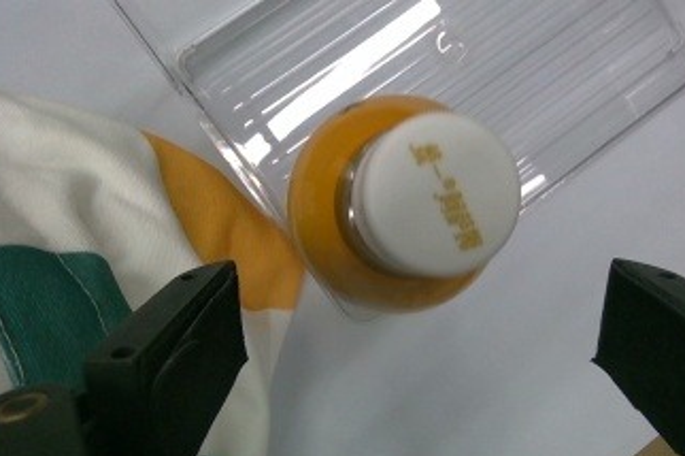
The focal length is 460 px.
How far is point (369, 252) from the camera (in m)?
0.088
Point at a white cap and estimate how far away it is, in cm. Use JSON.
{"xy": [437, 184], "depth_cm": 7.9}
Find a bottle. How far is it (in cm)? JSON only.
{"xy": [405, 184], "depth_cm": 7.8}
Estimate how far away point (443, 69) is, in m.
0.249
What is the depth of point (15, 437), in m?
0.055
